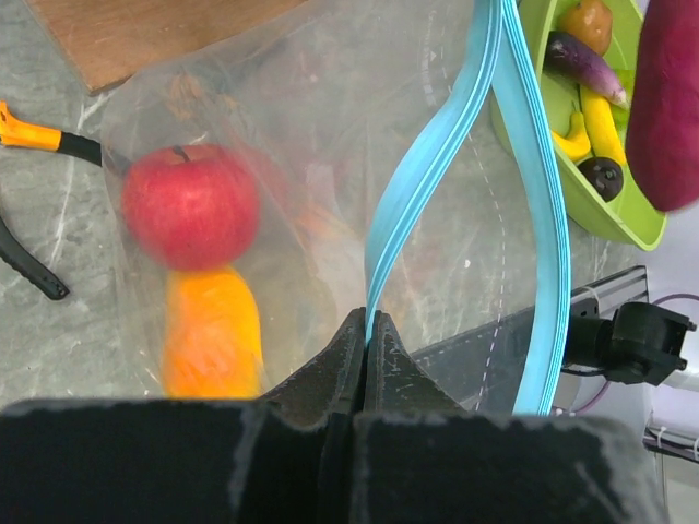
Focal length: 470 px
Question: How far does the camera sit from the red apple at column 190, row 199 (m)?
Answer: 0.261

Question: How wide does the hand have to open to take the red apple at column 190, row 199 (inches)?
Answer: 3.0

